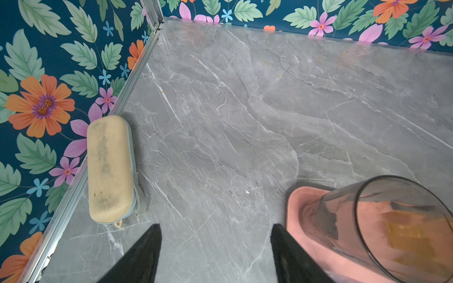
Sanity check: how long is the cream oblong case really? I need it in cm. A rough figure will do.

17

